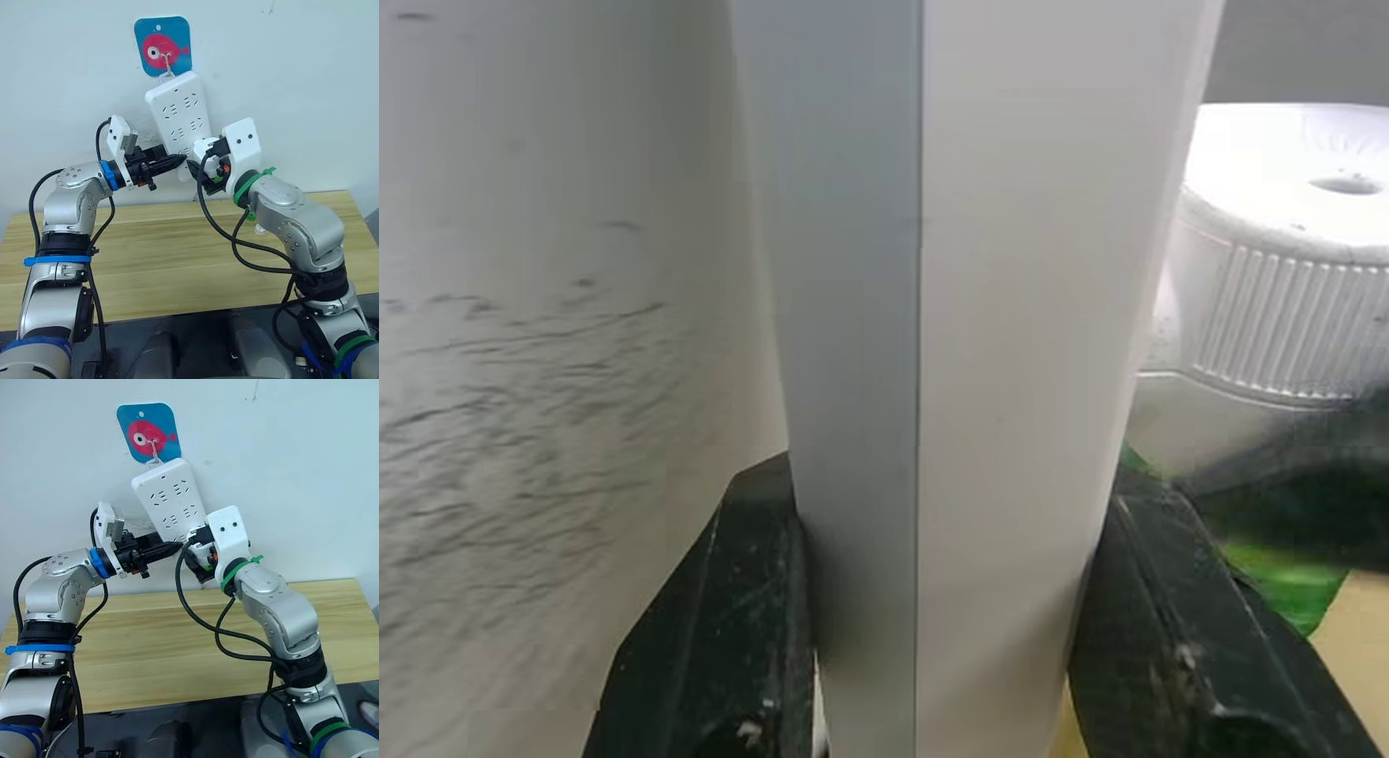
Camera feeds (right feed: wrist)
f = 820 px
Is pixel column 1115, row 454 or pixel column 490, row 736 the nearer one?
pixel column 1115, row 454
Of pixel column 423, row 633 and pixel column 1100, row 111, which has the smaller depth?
pixel column 1100, row 111
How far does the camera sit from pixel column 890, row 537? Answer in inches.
2.8
